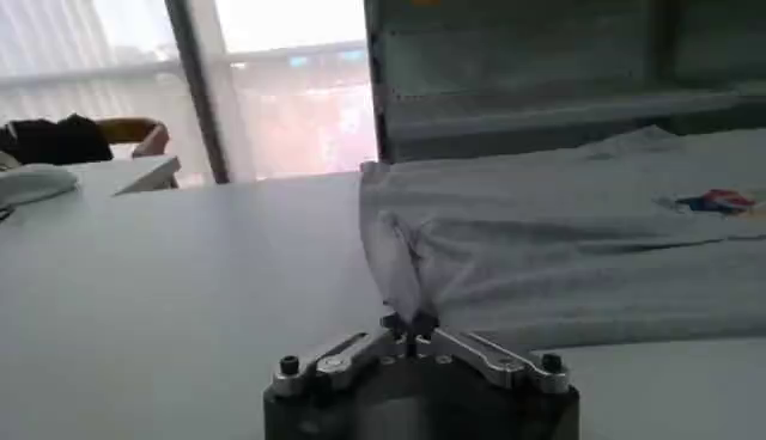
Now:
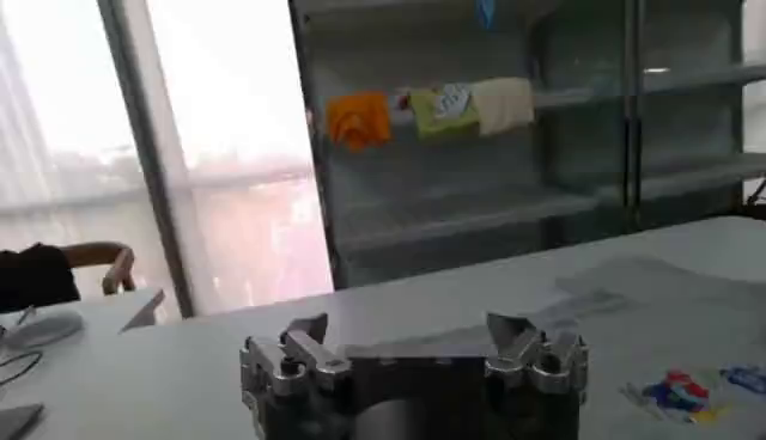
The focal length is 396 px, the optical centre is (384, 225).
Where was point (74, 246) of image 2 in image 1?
[109, 120]
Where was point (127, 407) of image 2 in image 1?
[81, 288]
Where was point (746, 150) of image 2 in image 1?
out of view
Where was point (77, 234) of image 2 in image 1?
[114, 109]
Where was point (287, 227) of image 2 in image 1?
[333, 115]
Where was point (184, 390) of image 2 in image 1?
[161, 274]
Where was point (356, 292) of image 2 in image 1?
[415, 171]
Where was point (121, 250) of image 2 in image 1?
[155, 126]
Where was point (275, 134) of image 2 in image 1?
out of view
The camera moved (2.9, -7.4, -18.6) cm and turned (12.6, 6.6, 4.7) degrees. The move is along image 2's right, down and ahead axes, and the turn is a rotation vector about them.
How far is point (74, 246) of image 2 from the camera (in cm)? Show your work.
Match in image 1: (109, 120)
Lens distortion: small
Without the rotation = (109, 120) rotated by (-12.6, -6.6, -4.7) degrees = (40, 230)
Parallax in x = 40 - 74 = -34 px
Pixels from centre = 40 - 384 = -344 px
Depth = (focal length * move right - pixels from centre * move ahead) / parallax = (396 * 2.9 - (-344) * (-18.6)) / (-34) = (1148.4 - 6398.4) / (-34) = -5250 / (-34) = 154.4 cm
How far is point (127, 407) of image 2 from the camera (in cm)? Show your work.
Match in image 1: (81, 288)
Lens distortion: small
Without the rotation = (81, 288) rotated by (-12.6, -6.6, -4.7) degrees = (-15, 427)
Parallax in x = -15 - 127 = -142 px
Pixels from centre = -15 - 384 = -399 px
Depth = (focal length * move right - pixels from centre * move ahead) / parallax = (396 * 2.9 - (-399) * (-18.6)) / (-142) = (1148.4 - 7421.4) / (-142) = -6273 / (-142) = 44.2 cm
